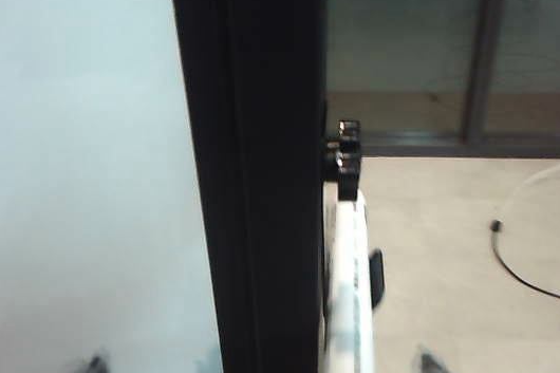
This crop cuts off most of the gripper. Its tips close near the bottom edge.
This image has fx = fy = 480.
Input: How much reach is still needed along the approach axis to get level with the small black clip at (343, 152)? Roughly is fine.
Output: Around 6 centimeters
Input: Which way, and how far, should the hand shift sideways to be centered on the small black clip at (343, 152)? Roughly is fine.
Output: 2 centimeters to the right
